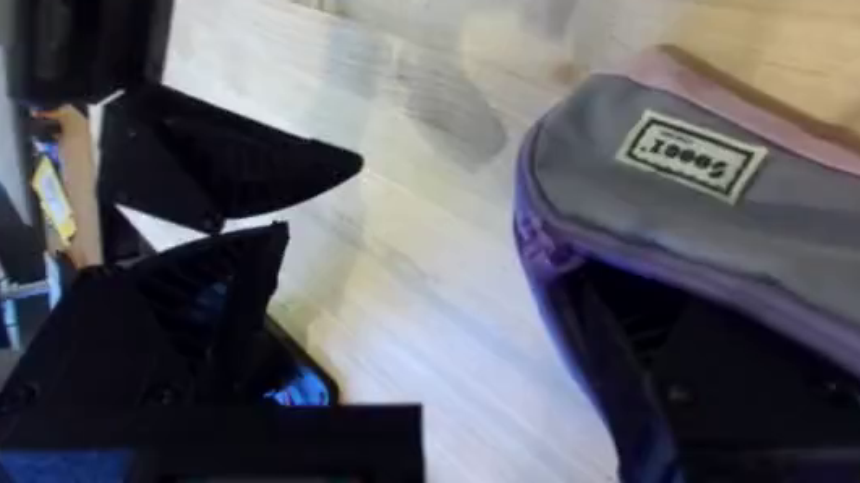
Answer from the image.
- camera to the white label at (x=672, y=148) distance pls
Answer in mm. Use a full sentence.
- From the lens, the white label at (x=672, y=148) is about 188 mm away.
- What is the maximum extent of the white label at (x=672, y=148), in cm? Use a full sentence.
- Based on the photo, the length of the white label at (x=672, y=148) is estimated at 3.8 cm.
